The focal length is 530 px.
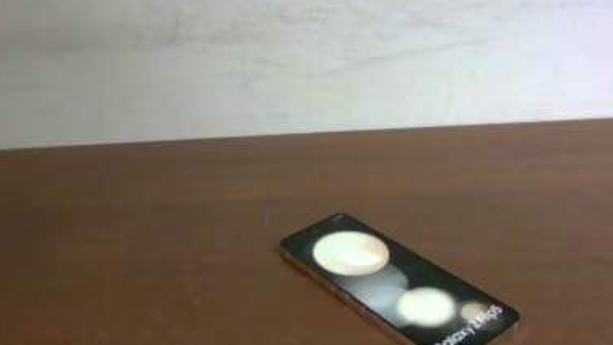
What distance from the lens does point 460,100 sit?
618 mm

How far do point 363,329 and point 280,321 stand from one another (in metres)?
0.05

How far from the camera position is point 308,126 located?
627 mm

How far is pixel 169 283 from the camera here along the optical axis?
1.276ft

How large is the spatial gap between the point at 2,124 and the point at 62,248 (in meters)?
0.28

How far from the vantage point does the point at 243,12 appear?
0.57 m

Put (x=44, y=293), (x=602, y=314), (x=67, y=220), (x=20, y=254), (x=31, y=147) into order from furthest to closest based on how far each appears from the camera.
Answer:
(x=31, y=147), (x=67, y=220), (x=20, y=254), (x=44, y=293), (x=602, y=314)

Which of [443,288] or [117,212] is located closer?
[443,288]

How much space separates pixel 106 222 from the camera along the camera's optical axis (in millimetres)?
472

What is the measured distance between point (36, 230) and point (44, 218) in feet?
0.07

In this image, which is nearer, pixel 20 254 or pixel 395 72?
pixel 20 254

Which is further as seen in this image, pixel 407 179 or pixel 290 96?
pixel 290 96

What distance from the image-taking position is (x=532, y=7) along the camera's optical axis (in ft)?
1.89

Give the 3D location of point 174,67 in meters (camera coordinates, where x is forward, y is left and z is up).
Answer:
(0.593, 0.150, 0.119)

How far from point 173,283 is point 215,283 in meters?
0.03

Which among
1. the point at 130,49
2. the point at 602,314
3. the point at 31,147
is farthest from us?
the point at 31,147

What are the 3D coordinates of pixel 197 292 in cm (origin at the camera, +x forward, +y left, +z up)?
(38.1, 8.1, -8.9)

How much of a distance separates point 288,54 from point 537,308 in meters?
0.36

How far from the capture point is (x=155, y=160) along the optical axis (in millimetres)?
586

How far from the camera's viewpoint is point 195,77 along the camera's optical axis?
598mm

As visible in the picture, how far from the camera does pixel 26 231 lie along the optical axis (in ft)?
1.51

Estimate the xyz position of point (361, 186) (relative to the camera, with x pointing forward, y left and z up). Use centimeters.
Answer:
(51.5, -5.0, -1.4)

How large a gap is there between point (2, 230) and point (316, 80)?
363 mm
